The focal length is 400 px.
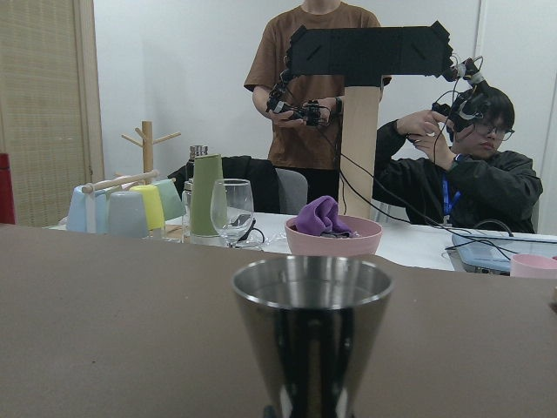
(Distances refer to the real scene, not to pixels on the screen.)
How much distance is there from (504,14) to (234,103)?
1.596m

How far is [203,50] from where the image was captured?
8.320 ft

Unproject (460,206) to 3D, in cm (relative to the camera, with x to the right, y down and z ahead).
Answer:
(60.3, -1.5, 134.2)

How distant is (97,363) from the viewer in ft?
1.080

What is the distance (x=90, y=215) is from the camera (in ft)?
2.454

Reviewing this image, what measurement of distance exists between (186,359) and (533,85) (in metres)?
2.515

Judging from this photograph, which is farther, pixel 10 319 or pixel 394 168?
pixel 394 168

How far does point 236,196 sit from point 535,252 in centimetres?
68.2

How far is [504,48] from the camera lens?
7.227 ft

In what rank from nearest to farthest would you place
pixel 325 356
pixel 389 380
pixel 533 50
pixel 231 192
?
pixel 325 356 → pixel 389 380 → pixel 231 192 → pixel 533 50

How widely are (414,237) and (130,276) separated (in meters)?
0.809

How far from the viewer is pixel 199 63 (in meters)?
2.555

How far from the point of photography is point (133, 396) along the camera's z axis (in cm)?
29.2

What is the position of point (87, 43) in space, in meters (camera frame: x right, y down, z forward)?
(-0.913, -0.798, 1.926)

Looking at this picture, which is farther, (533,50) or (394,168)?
(533,50)

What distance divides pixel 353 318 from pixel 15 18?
73.30 inches

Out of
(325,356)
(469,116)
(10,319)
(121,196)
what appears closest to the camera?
(325,356)

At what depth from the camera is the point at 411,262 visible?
0.899m

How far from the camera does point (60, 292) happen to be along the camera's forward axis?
0.458 metres

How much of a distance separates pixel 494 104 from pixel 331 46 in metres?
0.621

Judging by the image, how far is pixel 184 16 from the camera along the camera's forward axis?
2511 mm

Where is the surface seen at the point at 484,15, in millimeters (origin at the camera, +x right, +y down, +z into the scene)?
(1116, -1066, 2190)

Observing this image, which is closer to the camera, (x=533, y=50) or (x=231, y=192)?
(x=231, y=192)
